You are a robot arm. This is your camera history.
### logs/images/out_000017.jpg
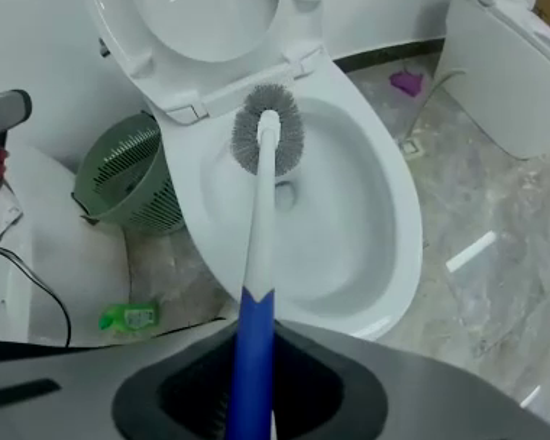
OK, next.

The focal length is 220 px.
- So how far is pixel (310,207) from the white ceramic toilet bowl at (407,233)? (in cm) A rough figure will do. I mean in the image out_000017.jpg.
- 28 cm
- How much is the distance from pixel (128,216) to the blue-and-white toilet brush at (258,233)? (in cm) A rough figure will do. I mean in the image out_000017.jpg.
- 56 cm
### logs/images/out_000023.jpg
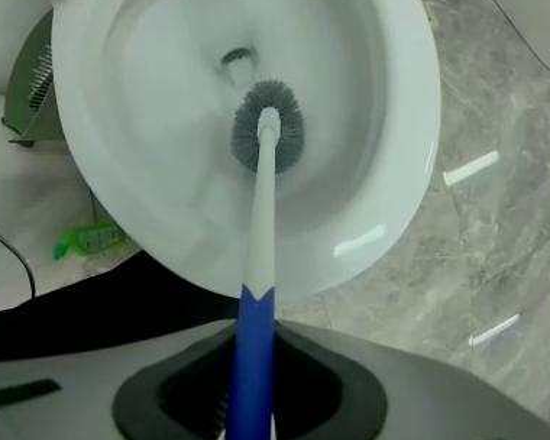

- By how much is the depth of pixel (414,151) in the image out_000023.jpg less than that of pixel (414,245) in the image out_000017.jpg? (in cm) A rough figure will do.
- 14 cm
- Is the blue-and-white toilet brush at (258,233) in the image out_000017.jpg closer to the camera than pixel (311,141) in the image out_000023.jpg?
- yes
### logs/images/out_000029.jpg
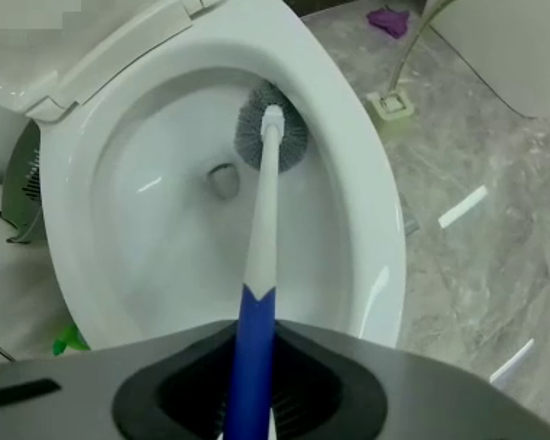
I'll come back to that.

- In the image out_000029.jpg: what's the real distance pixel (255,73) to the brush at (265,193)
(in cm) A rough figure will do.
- 17 cm
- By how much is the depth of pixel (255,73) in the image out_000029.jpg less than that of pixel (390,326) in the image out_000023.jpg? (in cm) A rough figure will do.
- 31 cm
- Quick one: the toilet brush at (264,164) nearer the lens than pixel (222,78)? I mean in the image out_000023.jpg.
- yes
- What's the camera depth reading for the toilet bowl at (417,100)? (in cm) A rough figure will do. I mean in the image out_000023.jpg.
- 12 cm
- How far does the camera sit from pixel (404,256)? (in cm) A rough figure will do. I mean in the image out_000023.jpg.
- 51 cm
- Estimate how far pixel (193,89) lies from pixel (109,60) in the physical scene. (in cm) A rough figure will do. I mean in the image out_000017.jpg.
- 48 cm
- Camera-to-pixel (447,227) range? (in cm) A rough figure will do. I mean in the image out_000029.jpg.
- 51 cm
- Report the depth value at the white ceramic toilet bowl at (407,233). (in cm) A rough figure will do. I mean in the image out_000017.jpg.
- 27 cm
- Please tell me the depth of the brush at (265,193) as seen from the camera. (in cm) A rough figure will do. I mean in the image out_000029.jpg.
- 14 cm
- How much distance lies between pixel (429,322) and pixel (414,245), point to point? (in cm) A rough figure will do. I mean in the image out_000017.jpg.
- 49 cm
